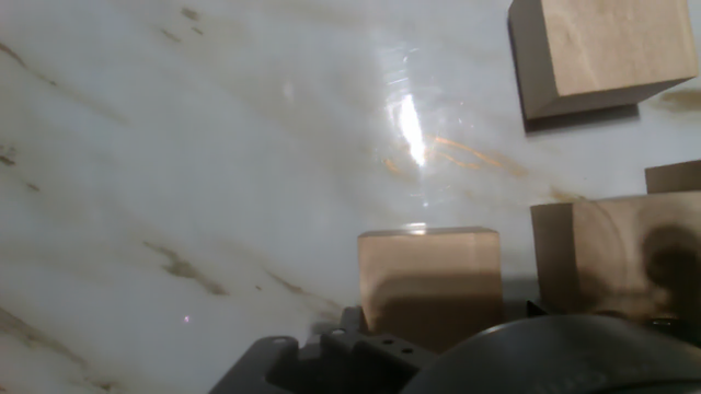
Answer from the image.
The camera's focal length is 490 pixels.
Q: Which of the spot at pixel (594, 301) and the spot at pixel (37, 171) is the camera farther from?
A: spot at pixel (37, 171)
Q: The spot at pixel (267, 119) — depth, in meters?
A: 0.28
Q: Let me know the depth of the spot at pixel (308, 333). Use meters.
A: 0.27
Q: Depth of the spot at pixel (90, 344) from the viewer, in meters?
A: 0.29
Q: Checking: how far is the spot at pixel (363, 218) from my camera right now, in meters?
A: 0.27
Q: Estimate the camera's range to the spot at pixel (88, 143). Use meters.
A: 0.29
